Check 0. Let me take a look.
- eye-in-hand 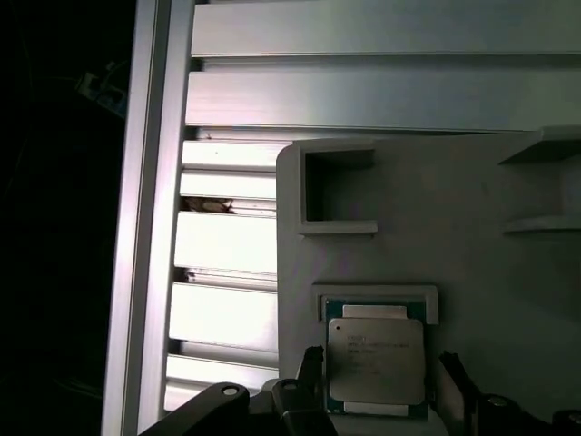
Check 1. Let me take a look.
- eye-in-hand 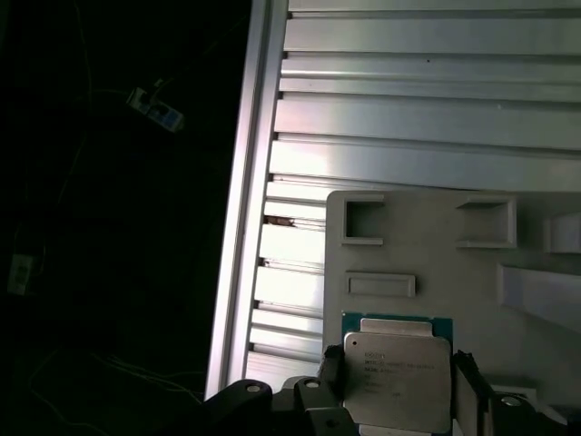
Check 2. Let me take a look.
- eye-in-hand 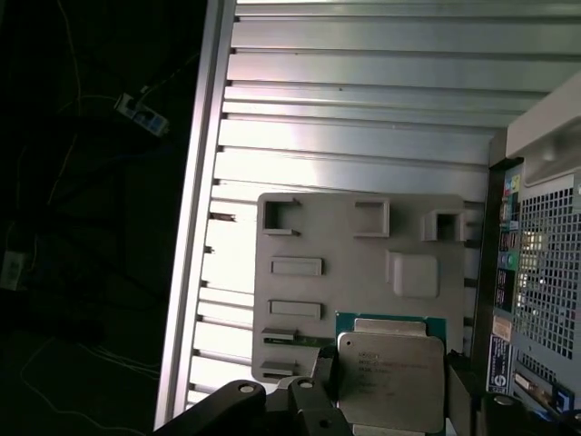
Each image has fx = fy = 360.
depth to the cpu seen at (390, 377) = 5.7 in
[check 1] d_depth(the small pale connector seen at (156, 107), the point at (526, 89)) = 34.5 in
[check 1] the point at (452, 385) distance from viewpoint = 5.5 in
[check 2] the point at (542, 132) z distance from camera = 10.0 in
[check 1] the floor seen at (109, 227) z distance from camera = 46.6 in
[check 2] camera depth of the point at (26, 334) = 50.7 in
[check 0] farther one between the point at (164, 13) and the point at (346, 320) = the point at (164, 13)
